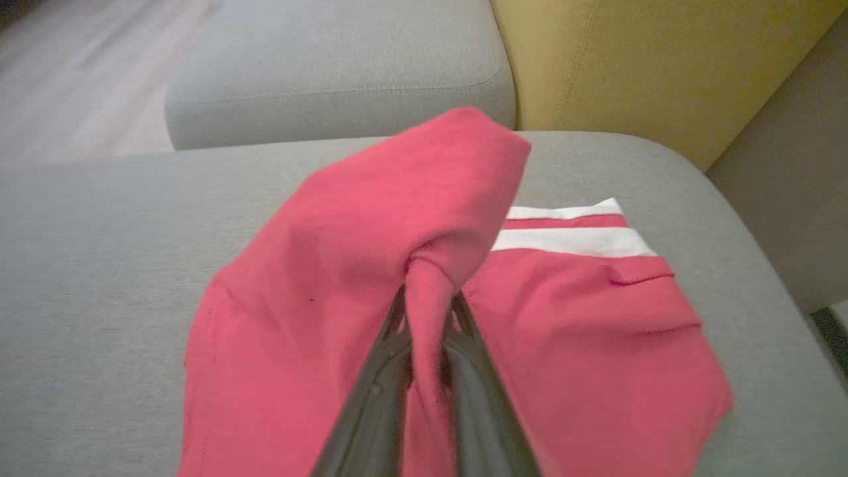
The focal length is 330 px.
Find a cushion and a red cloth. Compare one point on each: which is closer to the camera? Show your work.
Cushion: at (325, 68), depth: about 47.1 cm
Red cloth: at (643, 371), depth: about 17.8 cm
Comparison: 17.8 < 47.1
Answer: red cloth
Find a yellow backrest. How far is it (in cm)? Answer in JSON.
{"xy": [660, 70], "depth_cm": 37.2}
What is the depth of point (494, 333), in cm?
17.5
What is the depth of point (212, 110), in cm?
47.5
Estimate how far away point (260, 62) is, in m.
0.480
